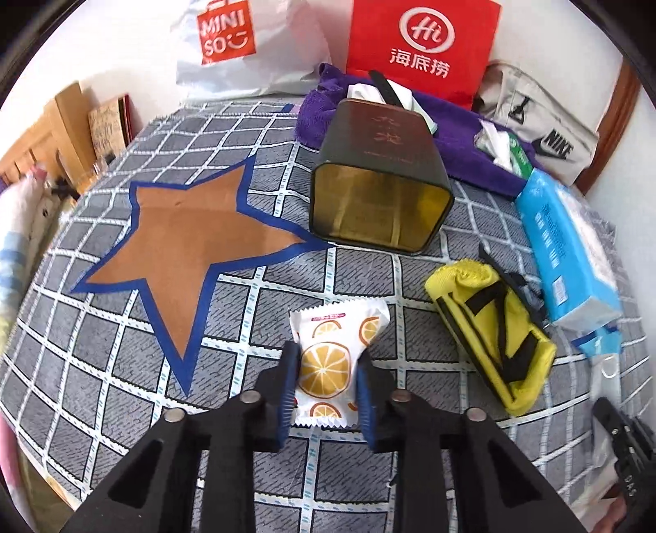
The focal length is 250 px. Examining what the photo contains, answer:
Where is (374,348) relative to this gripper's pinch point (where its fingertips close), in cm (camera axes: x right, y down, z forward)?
(2.7, -0.1, 0.0)

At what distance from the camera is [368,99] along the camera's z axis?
229 millimetres

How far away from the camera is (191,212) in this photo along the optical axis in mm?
167

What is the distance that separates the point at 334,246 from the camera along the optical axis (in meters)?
0.164

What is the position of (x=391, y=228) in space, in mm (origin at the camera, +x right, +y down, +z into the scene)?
(42, -35, 151)

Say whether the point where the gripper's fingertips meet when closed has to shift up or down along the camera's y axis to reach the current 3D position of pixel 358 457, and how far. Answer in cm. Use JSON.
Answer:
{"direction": "down", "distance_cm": 5.0}

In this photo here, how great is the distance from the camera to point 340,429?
0.357 ft

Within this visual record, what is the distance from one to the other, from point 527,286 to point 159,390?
278 millimetres

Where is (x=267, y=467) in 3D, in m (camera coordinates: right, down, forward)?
(-0.028, 0.088, 0.096)

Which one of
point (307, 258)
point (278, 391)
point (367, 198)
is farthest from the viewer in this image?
point (307, 258)

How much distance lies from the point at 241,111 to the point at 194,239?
0.225 metres

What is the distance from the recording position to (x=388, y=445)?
0.214 ft

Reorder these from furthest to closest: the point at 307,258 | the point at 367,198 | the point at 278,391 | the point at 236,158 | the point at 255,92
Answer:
1. the point at 255,92
2. the point at 236,158
3. the point at 307,258
4. the point at 367,198
5. the point at 278,391

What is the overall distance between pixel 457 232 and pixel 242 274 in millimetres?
168

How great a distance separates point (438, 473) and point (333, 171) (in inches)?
5.22

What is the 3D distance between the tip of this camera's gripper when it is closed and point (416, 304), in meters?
0.064

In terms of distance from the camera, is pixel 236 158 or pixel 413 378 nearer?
pixel 413 378

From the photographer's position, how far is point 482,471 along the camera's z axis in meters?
0.041

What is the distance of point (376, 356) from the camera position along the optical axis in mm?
129

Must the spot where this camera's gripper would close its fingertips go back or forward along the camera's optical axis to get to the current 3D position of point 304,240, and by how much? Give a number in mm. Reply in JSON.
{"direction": "forward", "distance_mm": 34}

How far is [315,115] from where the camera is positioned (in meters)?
0.196

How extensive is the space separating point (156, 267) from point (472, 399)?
21.8 cm

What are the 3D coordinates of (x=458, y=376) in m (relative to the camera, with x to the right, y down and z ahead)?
(0.080, 0.054, 0.127)

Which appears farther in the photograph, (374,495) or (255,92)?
(255,92)

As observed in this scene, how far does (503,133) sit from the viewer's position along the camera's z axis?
9.39 inches

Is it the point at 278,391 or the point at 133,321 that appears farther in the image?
the point at 133,321
